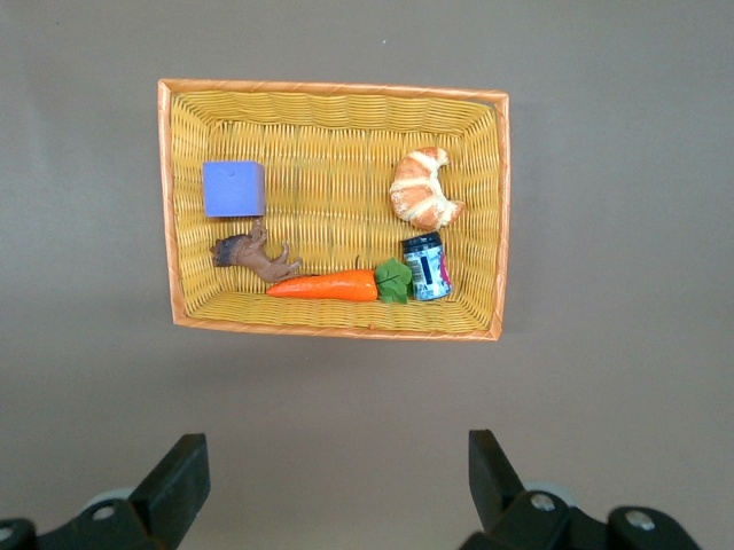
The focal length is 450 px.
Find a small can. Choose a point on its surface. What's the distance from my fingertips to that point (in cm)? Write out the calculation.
Where the fingertips would meet: pixel (340, 438), depth ≈ 16.4 cm
Small can: pixel (424, 257), depth ≈ 52.9 cm
Ahead = object depth - fingertip depth = 52.9 - 16.4 = 36.5 cm
Right of the fingertips ≈ 7.6 cm
Down from the fingertips ≈ -8.3 cm
Straight-line distance = √(ahead² + right² + down²) = √(36.5² + 7.6² + (-8.3)²) = 38.2 cm
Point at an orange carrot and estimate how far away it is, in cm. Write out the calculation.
Pixel: (352, 285)
Edges: (275, 285), (375, 285)
Size in pixels = 375 - 275 = 100 px
Actual size ≈ 12.7 cm
Distance = focal length × actual size / size in pixels = 450 × 12.7 / 100 = 57.1 cm
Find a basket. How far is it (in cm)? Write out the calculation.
Pixel: (329, 142)
Edges: (162, 204), (509, 216)
Size in pixels = √((509 - 162)² + (216 - 204)²) = 347 px
Actual size ≈ 39.5 cm
Distance = focal length × actual size / size in pixels = 450 × 39.5 / 347 = 51.2 cm
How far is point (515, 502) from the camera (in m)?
0.108
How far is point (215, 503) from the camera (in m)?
0.613
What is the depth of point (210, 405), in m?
0.599
